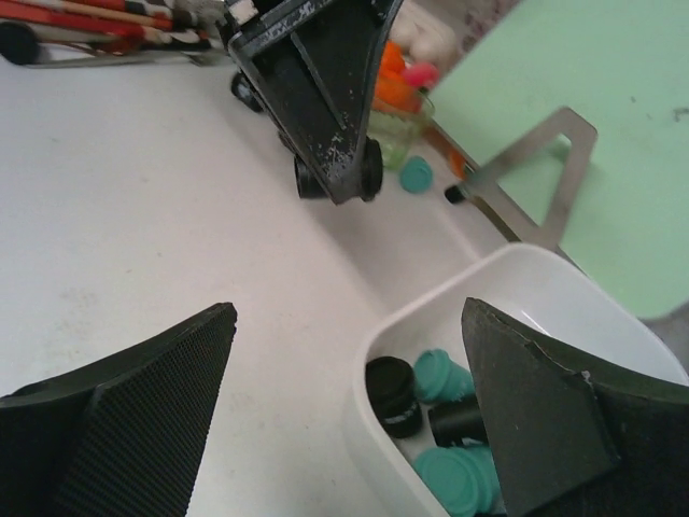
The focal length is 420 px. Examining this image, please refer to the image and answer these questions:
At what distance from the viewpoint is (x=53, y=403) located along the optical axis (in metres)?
0.07

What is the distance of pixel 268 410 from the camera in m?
0.25

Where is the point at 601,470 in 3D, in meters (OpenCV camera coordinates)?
(0.040, 0.033, 0.066)

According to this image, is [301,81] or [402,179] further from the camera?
[402,179]

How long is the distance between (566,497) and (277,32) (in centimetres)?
17.9

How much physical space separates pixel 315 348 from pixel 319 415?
0.157 ft

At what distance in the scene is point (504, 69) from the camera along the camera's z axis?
0.46 m

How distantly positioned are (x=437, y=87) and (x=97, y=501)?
0.52 meters

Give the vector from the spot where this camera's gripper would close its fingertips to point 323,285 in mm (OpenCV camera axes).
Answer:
(-13, 2, 186)

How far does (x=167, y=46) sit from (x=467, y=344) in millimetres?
535

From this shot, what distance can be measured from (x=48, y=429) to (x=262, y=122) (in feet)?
1.47

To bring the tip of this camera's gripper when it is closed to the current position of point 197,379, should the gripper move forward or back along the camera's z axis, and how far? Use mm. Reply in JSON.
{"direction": "back", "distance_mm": 33}

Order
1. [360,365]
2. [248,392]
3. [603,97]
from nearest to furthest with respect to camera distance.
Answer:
[360,365], [248,392], [603,97]

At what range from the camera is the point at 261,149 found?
0.43 m

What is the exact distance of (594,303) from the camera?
1.103ft

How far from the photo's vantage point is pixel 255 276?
0.32m

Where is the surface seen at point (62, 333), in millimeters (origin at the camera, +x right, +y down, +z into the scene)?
(-168, 43, 247)

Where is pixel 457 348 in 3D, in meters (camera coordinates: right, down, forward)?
(0.085, 0.068, 0.328)

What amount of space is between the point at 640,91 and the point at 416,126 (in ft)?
0.67

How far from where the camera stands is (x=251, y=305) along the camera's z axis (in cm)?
30.1

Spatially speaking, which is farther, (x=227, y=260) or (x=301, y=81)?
(x=227, y=260)

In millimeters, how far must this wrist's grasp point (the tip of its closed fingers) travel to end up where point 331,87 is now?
100

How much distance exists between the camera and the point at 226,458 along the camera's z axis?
228 millimetres

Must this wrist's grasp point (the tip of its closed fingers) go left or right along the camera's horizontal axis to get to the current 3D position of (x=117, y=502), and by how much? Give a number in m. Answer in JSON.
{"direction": "left", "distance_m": 0.038}

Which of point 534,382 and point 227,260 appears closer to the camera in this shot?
point 534,382

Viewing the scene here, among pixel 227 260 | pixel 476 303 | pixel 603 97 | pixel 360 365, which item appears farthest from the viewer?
pixel 603 97

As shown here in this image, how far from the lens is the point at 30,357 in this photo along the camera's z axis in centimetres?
23.3
